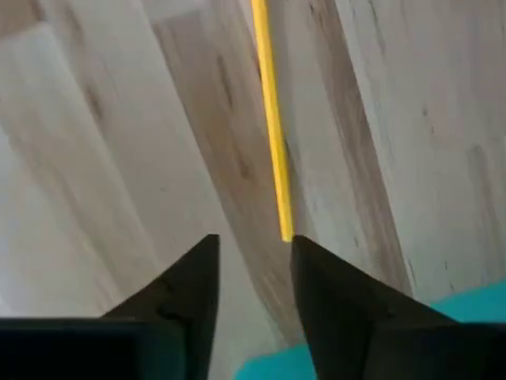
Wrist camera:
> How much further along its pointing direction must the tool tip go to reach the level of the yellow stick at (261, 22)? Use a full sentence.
Along the gripper's pointing direction, the yellow stick at (261, 22) lies ahead of the fingertips by 0.086 m.
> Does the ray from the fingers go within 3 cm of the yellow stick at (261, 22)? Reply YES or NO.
NO
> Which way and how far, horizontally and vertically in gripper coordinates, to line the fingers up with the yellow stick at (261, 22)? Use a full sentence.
To center the yellow stick at (261, 22) on the tool axis, the gripper moves 0.005 m right and 0.077 m up.
